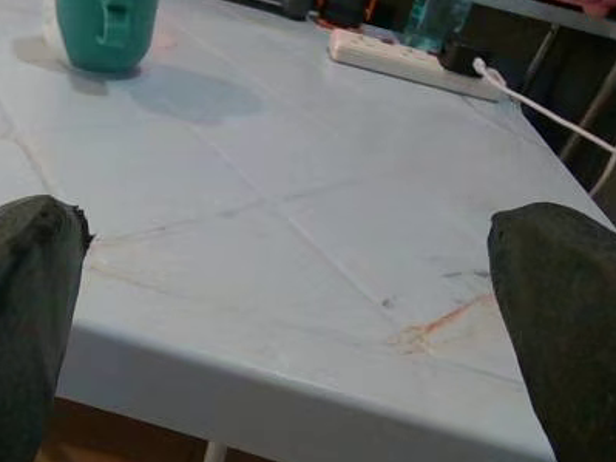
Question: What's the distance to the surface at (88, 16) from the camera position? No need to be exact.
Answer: 38 cm.

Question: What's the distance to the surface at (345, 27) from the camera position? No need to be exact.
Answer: 79 cm.

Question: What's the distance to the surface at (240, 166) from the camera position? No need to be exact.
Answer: 35 cm.

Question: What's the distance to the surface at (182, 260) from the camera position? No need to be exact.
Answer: 25 cm.

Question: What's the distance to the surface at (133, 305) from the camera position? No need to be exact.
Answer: 22 cm.

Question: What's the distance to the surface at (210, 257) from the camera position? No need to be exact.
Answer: 26 cm.

